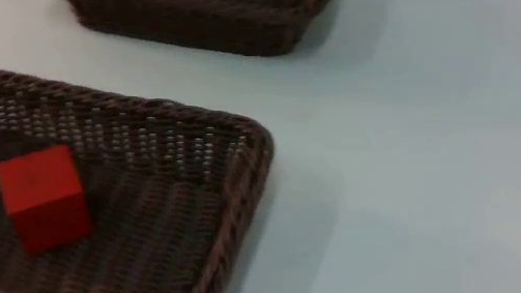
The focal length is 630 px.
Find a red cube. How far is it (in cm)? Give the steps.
Pixel: (42, 197)
Endpoints: (29, 155), (59, 244)
Span in the image = √((59 - 29)² + (244 - 155)²) = 94 px
True span ≈ 6.7 cm
Distance = focal length · true span / span in the image = 630 · 6.7 / 94 = 44.9 cm
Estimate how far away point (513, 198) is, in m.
0.498
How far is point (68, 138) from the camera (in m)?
0.514
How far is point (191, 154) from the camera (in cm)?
48.9
